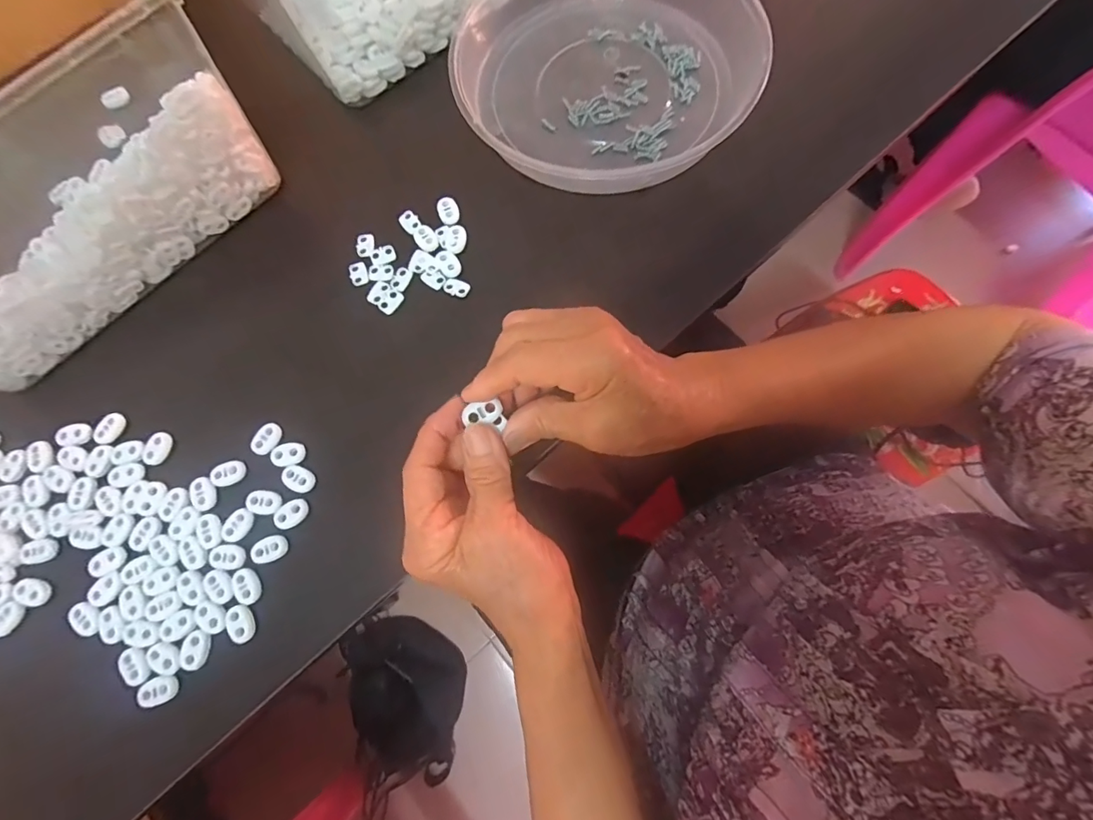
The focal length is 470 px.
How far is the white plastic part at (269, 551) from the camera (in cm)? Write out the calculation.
Edge pixels: (250, 555), (288, 543)
True size ≈ 2.6 cm
Size in pixels = √((288 - 250)² + (555 - 543)²) = 40 px
Depth = focal length × true size / size in pixels = 470 × 2.6 / 40 = 30.6 cm
